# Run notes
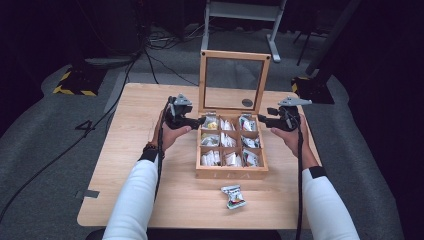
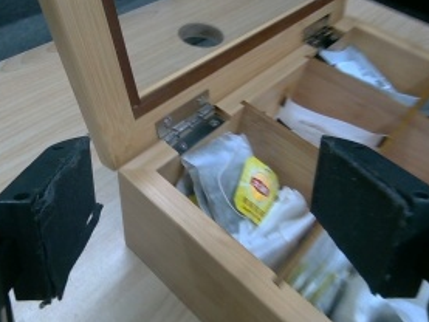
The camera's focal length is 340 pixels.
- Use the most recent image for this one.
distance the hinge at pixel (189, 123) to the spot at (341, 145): 0.089 meters.
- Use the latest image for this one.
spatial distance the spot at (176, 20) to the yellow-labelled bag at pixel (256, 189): 0.275 meters.
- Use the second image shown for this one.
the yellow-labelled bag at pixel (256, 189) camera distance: 0.177 meters.
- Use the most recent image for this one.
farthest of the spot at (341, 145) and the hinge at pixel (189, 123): The hinge at pixel (189, 123).
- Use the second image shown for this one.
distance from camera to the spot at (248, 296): 0.125 meters.
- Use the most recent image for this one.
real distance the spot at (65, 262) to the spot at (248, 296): 0.072 meters.
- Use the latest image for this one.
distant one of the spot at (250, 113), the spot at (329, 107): The spot at (329, 107).
